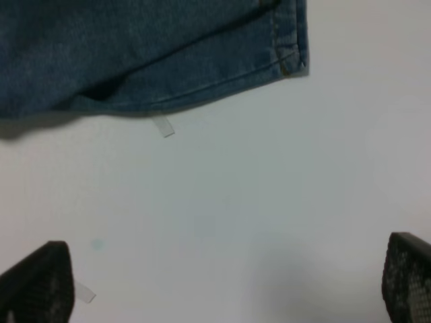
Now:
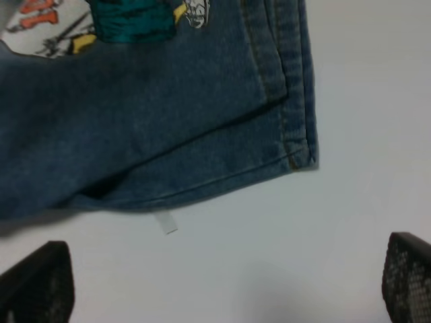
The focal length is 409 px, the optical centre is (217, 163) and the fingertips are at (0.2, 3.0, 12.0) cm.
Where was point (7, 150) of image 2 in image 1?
[7, 50]
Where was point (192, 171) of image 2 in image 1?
[187, 76]
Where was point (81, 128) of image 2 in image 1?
[78, 31]
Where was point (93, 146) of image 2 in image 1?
[90, 49]
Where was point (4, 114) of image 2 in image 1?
[3, 15]
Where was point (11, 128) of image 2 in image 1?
[10, 29]
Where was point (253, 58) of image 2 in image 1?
out of view
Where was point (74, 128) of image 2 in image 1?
[71, 31]
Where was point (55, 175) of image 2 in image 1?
[56, 75]
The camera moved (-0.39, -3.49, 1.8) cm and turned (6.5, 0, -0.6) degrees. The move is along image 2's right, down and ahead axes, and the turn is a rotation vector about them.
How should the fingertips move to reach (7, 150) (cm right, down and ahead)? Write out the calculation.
In image 1: (7, 50)
Lens distortion: small
With the camera's turn undone = (7, 50) rotated by (-6.5, 0, 0.6) degrees = (13, 97)
Parallax in y = 97 - 150 = -53 px
Pixels from centre = 97 - 163 = -66 px
Depth = (focal length * move down - pixels from centre * move ahead) / parallax = (409 * (-3.49) - (-66) * 1.8) / (-53) = (-1427.41 - (-118.8)) / (-53) = -1308.61 / (-53) = 24.7 cm
Right of the camera ≈ -12.5 cm
Down from the camera ≈ -0.8 cm
From the fingertips = (right, down, depth) - fingertips = (-12.5, -0.8, 24.7) - (0.2, 3.0, 12.0) = (-12.7, -3.8, 12.7) cm
Would the fingertips close on that exact spot? no
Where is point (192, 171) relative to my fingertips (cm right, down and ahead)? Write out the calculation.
In image 1: (187, 76)
Lens distortion: small
With the camera's turn undone = (187, 76) rotated by (-6.5, 0, 0.6) degrees = (188, 123)
Parallax in y = 123 - 171 = -48 px
Pixels from centre = 123 - 163 = -40 px
Depth = (focal length * move down - pixels from centre * move ahead) / parallax = (409 * (-3.49) - (-40) * 1.8) / (-48) = (-1427.41 - (-72)) / (-48) = -1355.41 / (-48) = 28.2 cm
Right of the camera = (x - centre x) * depth / focal length = (192 - 217) * 28.2 / 409 = -1.7 cm
Down from the camera = (y - centre y) * depth / focal length = (171 - 163) * 28.2 / 409 = 0.6 cm
From the fingertips = (right, down, depth) - fingertips = (-1.7, 0.6, 28.2) - (0.2, 3.0, 12.0) = (-1.9, -2.4, 16.2) cm
Would the fingertips close on that exact spot? no
